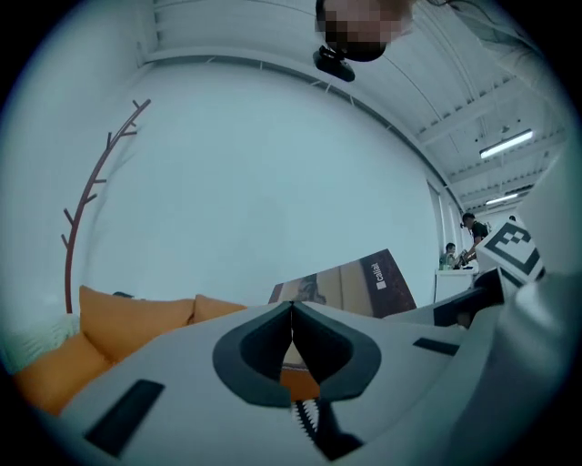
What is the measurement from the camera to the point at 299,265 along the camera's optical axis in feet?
2.141

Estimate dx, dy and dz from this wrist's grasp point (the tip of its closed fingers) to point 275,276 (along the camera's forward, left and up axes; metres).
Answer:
(0.496, 0.075, -0.142)

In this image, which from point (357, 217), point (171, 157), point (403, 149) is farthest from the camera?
point (403, 149)

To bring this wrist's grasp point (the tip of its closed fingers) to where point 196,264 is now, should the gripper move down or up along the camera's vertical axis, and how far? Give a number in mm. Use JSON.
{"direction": "down", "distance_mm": 77}

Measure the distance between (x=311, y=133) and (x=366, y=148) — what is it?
56.5 centimetres

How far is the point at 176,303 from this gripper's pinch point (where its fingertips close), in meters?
0.517

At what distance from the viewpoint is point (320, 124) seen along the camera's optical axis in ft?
2.934

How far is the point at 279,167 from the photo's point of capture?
70.7 centimetres

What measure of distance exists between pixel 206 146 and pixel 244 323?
2.759ft

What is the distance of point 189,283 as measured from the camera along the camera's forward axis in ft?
1.569

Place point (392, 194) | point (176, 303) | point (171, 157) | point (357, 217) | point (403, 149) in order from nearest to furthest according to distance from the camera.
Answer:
1. point (176, 303)
2. point (171, 157)
3. point (357, 217)
4. point (392, 194)
5. point (403, 149)

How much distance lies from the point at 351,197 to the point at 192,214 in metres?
0.907

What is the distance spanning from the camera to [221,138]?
2.043 ft

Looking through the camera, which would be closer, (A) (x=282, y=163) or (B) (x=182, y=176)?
(B) (x=182, y=176)

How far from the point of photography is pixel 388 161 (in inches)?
44.57

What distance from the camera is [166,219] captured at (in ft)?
1.592

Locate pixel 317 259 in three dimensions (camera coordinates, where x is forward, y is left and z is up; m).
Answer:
(0.690, -0.140, -0.136)

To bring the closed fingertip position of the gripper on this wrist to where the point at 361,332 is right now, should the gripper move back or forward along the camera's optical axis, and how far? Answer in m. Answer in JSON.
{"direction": "back", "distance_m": 0.055}

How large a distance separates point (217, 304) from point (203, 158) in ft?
2.212

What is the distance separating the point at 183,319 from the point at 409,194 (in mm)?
1980

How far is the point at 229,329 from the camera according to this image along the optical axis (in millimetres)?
62

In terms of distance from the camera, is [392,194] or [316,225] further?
[392,194]

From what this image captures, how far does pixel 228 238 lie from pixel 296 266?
33.5 centimetres

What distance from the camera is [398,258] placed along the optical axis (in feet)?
3.068

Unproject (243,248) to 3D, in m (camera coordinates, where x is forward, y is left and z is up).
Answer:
(0.580, 0.207, -0.068)

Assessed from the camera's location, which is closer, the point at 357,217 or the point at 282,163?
the point at 282,163

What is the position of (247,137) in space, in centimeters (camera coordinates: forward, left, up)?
(67.5, 24.6, 54.9)
